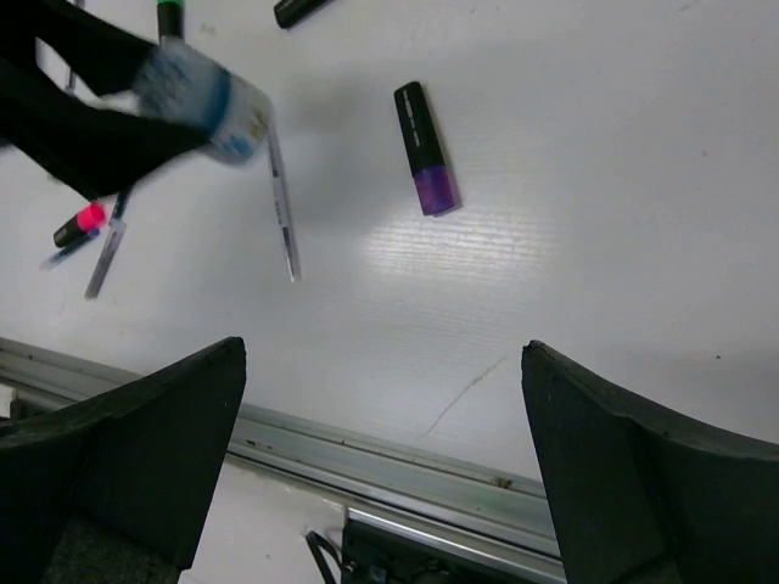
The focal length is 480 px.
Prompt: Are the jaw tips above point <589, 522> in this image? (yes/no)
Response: yes

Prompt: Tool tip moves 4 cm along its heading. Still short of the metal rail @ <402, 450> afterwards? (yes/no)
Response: yes

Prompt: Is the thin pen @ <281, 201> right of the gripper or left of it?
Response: left

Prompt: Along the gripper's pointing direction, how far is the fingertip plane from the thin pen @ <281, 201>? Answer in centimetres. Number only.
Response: 27.1

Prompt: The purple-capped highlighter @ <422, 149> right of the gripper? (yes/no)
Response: yes

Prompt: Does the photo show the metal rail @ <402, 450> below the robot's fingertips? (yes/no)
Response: yes

